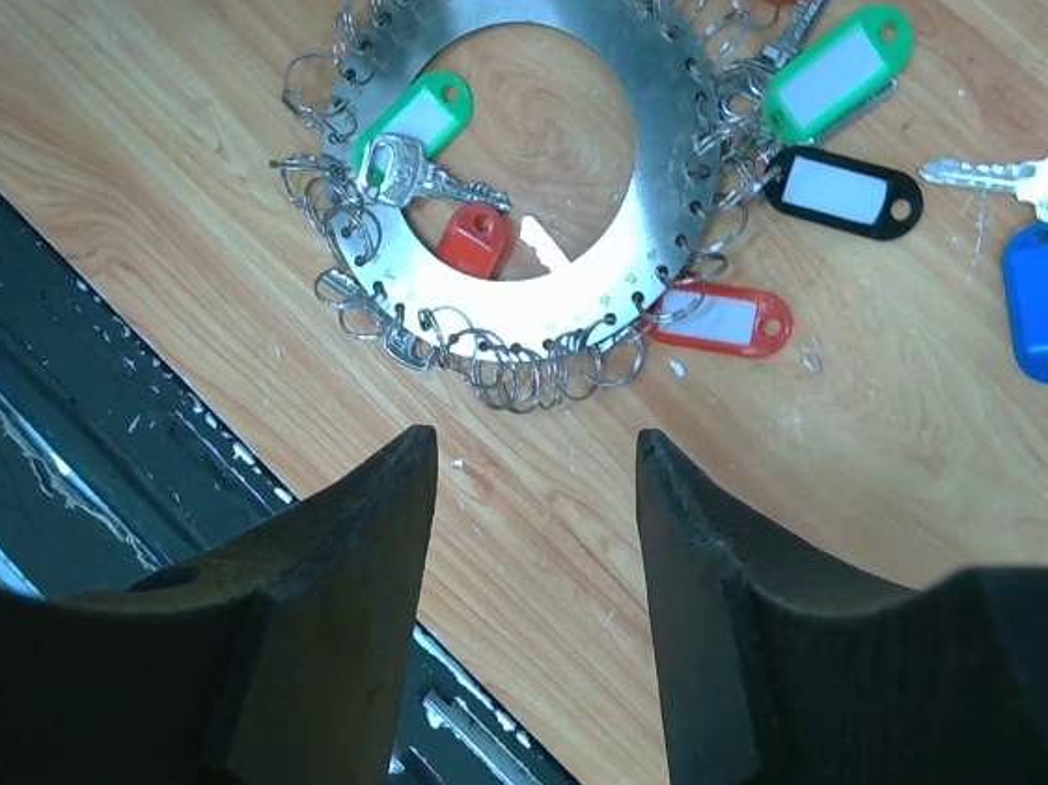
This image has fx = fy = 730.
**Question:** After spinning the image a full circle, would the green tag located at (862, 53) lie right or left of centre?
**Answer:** Right.

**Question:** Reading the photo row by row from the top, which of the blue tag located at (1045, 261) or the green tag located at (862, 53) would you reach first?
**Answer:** The green tag.

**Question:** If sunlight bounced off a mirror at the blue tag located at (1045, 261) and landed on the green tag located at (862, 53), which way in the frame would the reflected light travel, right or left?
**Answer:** Left.

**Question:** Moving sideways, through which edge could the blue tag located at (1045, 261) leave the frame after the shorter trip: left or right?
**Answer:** Right.

